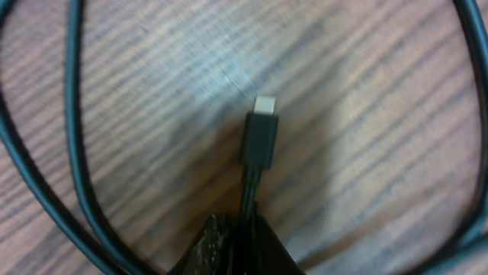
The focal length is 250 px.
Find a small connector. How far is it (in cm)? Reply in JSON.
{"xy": [261, 121], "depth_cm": 9.2}
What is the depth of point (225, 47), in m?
0.097
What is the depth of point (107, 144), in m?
0.098
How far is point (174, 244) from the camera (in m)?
0.099
